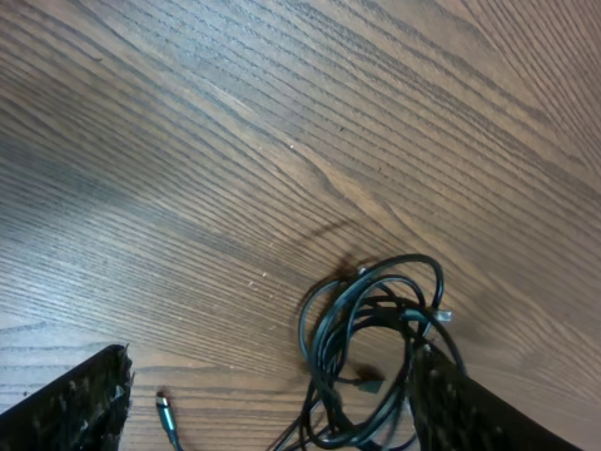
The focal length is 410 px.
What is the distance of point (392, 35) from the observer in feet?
0.776

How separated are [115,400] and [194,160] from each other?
153mm

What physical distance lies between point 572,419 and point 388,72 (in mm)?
623

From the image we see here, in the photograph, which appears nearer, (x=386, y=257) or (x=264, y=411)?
(x=386, y=257)

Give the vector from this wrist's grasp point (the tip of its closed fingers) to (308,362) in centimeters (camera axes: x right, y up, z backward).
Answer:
(1.3, -7.5, -22.9)

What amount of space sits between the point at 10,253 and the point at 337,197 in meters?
0.190

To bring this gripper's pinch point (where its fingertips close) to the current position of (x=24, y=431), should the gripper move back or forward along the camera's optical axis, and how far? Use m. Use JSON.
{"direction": "back", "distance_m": 0.039}

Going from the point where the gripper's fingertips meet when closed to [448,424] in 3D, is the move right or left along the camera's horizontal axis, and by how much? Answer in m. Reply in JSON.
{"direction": "right", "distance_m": 0.036}

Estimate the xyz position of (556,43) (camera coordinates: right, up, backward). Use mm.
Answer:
(176, 126, -288)

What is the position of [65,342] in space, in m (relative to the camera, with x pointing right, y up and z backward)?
(-0.141, -0.070, -0.235)

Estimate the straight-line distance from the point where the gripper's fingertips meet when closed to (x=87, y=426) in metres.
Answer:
0.040

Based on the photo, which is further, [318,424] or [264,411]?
[318,424]

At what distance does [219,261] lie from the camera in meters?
0.254

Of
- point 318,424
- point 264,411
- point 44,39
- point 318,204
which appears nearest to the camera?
point 44,39

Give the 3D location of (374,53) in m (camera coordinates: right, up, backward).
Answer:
(0.043, 0.099, -0.236)

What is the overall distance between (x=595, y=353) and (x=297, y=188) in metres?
0.508

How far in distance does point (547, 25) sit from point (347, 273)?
0.704ft

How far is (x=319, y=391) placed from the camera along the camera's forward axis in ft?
1.074

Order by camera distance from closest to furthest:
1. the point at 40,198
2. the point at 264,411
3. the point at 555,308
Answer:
the point at 40,198
the point at 264,411
the point at 555,308

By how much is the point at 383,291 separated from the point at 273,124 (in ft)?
0.542

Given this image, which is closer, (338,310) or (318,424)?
(338,310)

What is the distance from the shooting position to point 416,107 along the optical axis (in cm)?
26.4

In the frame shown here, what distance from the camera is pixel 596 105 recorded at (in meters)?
0.333

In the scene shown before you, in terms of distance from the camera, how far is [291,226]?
0.868 feet

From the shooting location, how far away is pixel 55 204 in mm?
201

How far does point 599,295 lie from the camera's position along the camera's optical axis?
0.473 meters

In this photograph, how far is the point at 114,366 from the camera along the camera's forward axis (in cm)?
8.6
